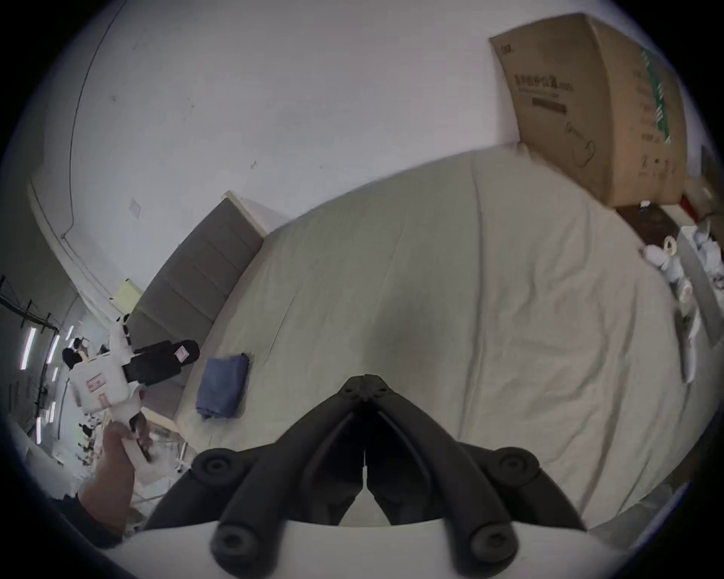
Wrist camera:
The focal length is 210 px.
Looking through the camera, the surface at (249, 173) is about 964 mm away.
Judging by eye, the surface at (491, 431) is 213 mm from the camera.
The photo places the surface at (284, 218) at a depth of 1185 mm.
